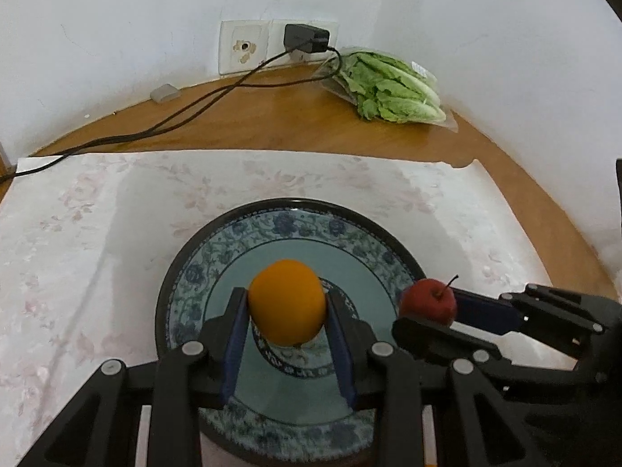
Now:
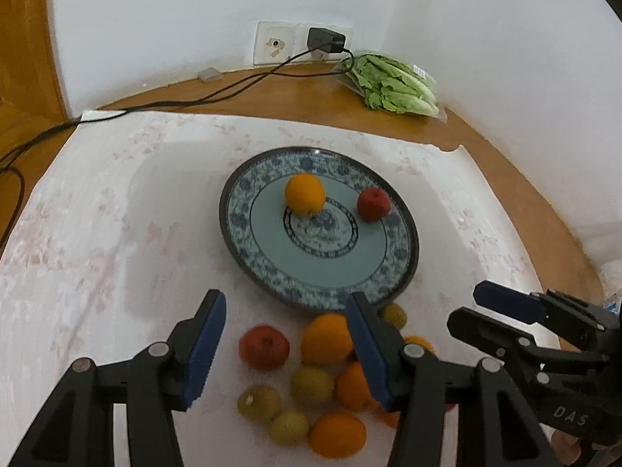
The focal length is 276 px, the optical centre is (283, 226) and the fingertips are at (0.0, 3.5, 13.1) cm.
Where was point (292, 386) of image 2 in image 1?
out of view
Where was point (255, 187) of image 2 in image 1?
[210, 274]
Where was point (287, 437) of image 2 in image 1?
out of view
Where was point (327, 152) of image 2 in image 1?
[314, 205]
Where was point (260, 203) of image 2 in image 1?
[218, 300]
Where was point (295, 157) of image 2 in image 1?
[266, 217]
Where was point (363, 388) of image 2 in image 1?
out of view
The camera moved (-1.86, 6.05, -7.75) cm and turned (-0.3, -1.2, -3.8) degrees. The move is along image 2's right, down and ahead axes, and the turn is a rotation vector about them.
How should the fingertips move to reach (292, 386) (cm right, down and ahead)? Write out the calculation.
In image 1: out of view, so can't triangulate
Depth by eye ≈ 14.3 cm
Right of the camera ≈ 0.6 cm
Down from the camera ≈ 9.4 cm
From the fingertips = (right, down, depth) - fingertips = (0.6, 9.4, 14.3) - (0.0, 3.5, 13.1) = (0.6, 5.9, 1.2) cm
Would the fingertips close on that exact spot? no
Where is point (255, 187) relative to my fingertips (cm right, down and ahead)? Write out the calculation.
In image 1: (210, 274)
Lens distortion: small
Without the rotation = (210, 274) rotated by (0.3, 1.2, 3.8) degrees = (213, 268)
Parallax in y = 268 - 187 = 81 px
Pixels from centre = 268 - 226 = 42 px
Depth = (focal length × move down - pixels from centre × move ahead) / parallax = (276 × 6.05 - 42 × (-7.75)) / 81 = (1669.8 - (-325.5)) / 81 = 1995.3 / 81 = 24.6 cm
Right of the camera = (x - centre x) × depth / focal length = (255 - 283) × 24.6 / 276 = -2.5 cm
Down from the camera = (y - centre y) × depth / focal length = (187 - 226) × 24.6 / 276 = -3.5 cm
From the fingertips = (right, down, depth) - fingertips = (-2.5, -3.5, 24.6) - (0.0, 3.5, 13.1) = (-2.5, -7.0, 11.5) cm
Would the fingertips close on that exact spot? no
